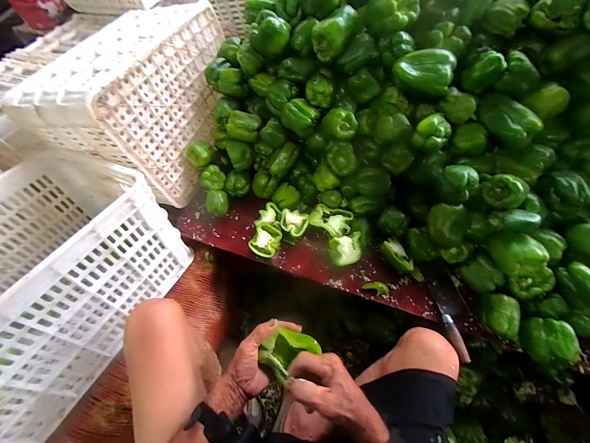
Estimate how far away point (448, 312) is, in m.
0.548
